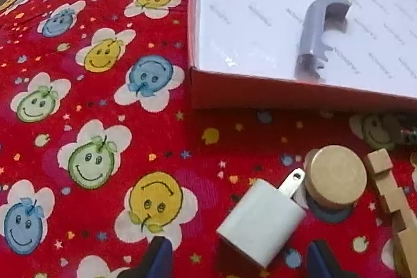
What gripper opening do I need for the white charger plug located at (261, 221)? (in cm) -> 2.5 cm.
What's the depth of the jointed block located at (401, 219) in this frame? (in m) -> 0.130 m.
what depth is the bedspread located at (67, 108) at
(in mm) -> 147 mm.
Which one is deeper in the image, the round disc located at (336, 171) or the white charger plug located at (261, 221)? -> The round disc.
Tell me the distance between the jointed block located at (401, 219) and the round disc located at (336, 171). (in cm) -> 4.3 cm.
